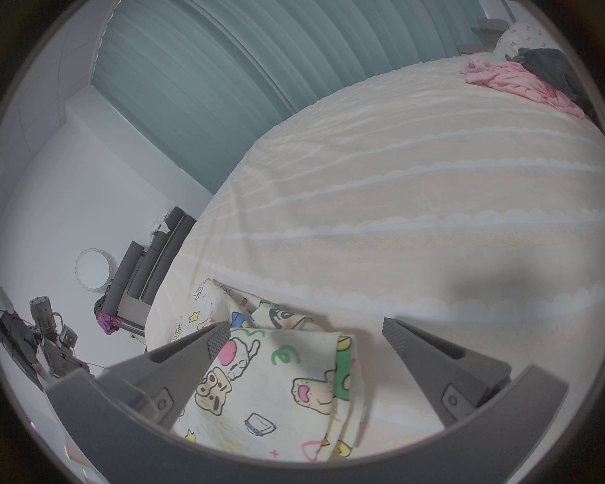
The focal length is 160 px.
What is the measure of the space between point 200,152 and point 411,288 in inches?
86.53

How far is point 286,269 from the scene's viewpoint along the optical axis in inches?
7.74

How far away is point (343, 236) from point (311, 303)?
0.078m

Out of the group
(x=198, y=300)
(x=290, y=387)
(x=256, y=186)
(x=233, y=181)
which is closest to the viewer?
(x=290, y=387)

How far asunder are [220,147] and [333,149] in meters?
1.712

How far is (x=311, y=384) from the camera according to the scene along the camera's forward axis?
8.0cm

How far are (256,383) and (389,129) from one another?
0.391 metres

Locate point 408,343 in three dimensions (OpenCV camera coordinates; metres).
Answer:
(0.050, 0.047, 0.061)

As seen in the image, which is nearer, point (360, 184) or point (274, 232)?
point (360, 184)

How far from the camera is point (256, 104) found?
1.054 m

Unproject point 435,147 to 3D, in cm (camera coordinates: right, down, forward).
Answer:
(17.4, -12.4, 15.7)

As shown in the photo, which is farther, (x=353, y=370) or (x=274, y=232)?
(x=274, y=232)

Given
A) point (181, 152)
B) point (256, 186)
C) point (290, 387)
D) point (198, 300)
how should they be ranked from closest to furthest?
1. point (290, 387)
2. point (198, 300)
3. point (256, 186)
4. point (181, 152)

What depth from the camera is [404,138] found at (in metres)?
0.199

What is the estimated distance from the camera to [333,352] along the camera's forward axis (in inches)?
3.55

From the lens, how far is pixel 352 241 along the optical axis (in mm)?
164

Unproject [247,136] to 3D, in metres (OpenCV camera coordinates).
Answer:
(-0.519, -1.005, 1.332)

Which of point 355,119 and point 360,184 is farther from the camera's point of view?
point 355,119

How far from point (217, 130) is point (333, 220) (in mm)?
1775

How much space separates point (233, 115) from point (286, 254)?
5.242ft

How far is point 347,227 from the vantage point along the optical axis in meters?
0.177

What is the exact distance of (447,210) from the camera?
11.7cm

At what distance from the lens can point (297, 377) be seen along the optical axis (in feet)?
0.280
